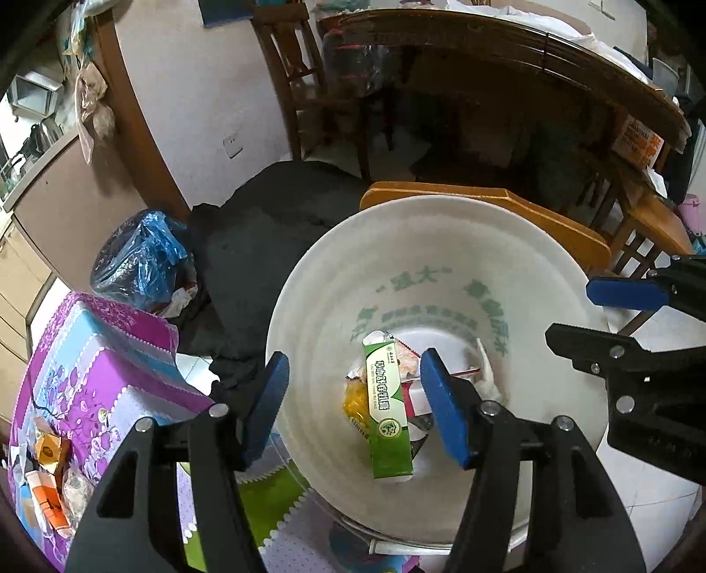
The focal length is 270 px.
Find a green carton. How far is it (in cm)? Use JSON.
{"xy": [386, 405], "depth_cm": 25.1}
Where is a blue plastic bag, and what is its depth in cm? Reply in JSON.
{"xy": [136, 264], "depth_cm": 61.8}
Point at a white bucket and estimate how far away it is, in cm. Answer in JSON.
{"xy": [308, 282], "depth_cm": 19.8}
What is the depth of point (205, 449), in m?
0.055
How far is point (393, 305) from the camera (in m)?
0.332
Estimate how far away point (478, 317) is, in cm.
31.5
